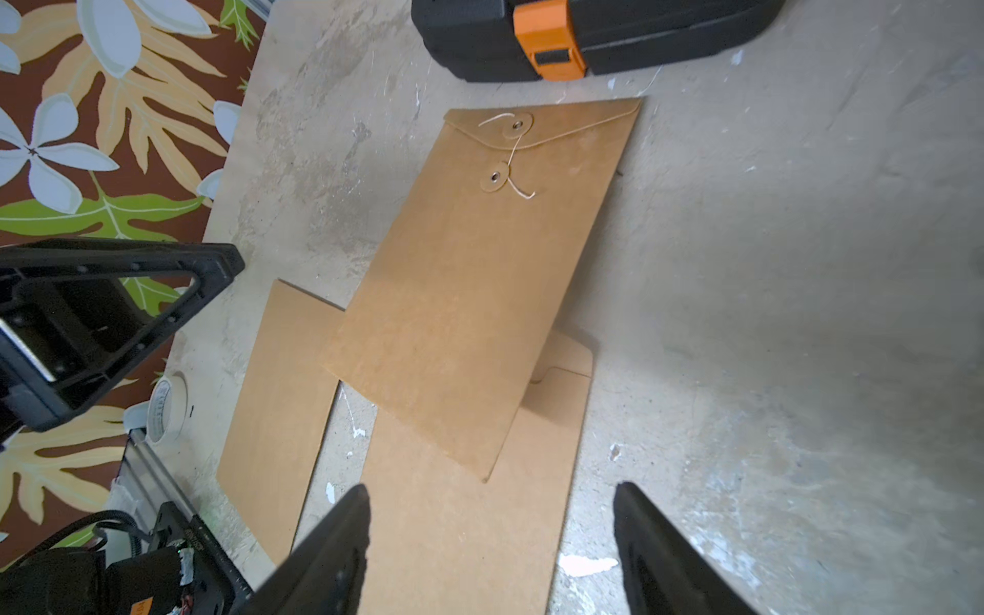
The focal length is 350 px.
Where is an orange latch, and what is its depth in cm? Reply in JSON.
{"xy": [545, 52], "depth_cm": 23.1}
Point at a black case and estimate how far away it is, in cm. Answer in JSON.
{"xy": [630, 35], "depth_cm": 20.0}
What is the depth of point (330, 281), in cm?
36.9
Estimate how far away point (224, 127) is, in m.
0.62
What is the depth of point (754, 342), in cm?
17.6
